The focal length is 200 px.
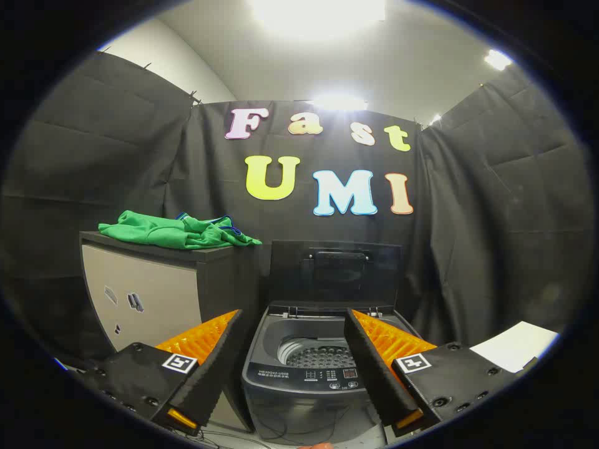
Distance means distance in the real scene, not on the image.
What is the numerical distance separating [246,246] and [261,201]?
755mm

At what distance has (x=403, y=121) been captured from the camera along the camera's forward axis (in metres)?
1.323

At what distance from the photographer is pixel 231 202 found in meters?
1.097

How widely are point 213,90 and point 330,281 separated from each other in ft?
7.799

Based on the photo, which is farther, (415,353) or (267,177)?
(267,177)

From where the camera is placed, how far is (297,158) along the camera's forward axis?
1190mm

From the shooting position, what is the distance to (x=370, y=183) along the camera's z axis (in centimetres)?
116.3

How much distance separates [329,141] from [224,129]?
698mm

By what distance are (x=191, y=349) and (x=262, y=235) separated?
3.353 ft

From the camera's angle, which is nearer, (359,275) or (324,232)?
(359,275)

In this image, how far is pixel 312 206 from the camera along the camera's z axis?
1127mm

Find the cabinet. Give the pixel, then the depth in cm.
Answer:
[144,293], 25.9 cm

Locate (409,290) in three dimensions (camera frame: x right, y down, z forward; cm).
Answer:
(67.6, 45.7, 106.8)

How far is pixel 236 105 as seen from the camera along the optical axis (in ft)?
3.892

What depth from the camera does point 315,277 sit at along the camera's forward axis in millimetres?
519

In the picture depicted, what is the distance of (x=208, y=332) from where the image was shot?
0.100 metres

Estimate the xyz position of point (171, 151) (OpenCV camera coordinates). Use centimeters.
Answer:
(-76.9, -51.8, 98.1)

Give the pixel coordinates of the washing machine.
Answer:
(303, 374)
